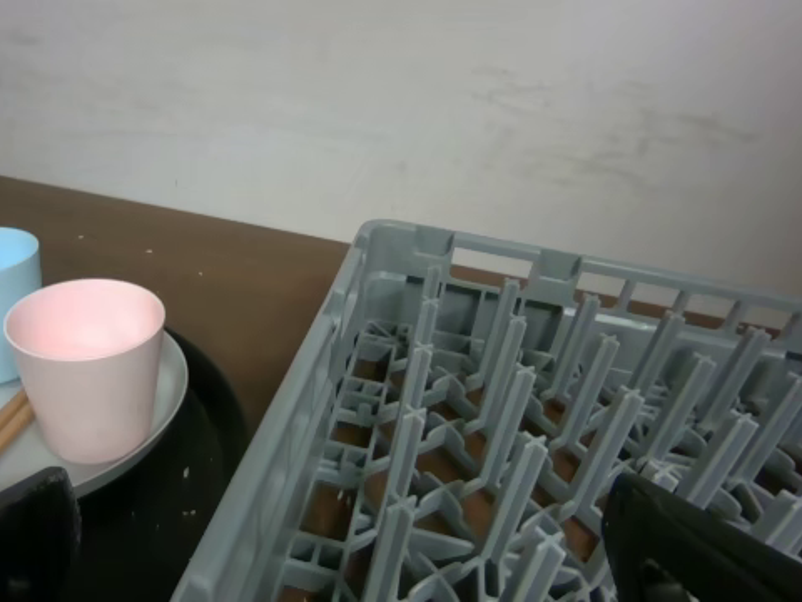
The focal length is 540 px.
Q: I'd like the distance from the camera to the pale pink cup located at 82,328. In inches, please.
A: 12.4 inches
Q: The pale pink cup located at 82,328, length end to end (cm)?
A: 10.1 centimeters
